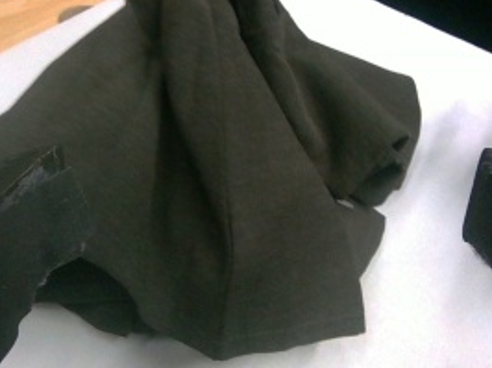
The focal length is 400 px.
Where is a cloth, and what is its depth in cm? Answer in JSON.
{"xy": [224, 126], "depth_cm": 19.1}
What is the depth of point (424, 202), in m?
0.306
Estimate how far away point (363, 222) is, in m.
0.263
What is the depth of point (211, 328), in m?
0.182
